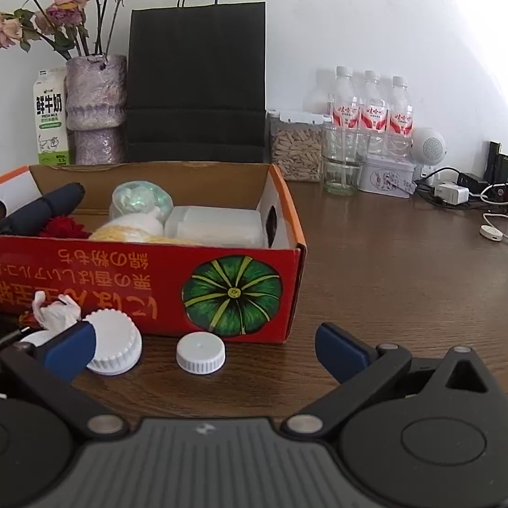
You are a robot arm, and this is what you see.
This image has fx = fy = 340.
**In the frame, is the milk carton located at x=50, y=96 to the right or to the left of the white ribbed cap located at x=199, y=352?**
Left

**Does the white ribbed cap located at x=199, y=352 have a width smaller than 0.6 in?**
No

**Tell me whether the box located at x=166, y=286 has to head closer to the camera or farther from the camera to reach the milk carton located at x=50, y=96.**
Farther

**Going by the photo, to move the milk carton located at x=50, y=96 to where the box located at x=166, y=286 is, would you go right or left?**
Right

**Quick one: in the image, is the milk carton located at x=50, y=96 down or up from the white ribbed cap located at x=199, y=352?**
Up

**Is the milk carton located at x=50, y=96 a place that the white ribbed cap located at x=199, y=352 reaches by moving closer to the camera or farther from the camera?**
Farther

